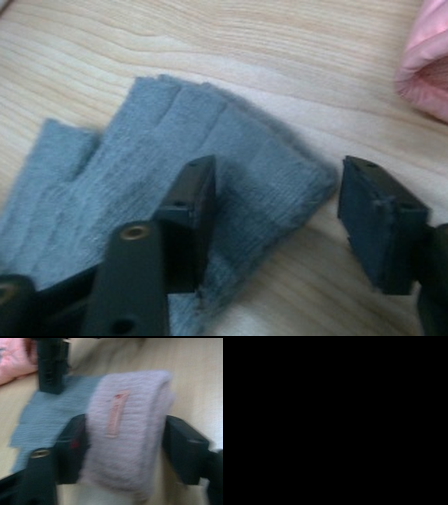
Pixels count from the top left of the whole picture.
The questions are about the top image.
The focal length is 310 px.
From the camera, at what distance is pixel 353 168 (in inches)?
3.23

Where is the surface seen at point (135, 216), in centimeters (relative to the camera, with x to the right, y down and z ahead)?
(-3.0, 1.6, 10.6)

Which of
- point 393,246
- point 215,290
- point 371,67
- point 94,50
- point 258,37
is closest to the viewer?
point 393,246

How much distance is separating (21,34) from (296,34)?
175 mm

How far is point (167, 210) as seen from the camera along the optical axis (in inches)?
2.75

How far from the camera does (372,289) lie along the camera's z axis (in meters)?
0.096

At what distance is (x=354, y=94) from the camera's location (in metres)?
0.120

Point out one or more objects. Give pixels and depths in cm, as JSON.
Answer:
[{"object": "grey knit glove", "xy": [164, 174], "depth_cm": 10.9}]

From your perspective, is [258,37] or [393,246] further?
[258,37]

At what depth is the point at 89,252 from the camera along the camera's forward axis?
106 mm

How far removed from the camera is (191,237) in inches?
2.78

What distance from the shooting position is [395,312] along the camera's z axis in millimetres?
92

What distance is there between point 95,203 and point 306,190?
0.074 meters

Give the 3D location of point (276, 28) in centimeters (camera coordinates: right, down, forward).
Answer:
(2.5, -6.7, 14.3)

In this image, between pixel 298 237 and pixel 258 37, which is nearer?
pixel 298 237

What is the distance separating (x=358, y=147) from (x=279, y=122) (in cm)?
3.4

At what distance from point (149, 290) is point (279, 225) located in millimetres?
46

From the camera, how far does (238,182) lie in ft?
0.314
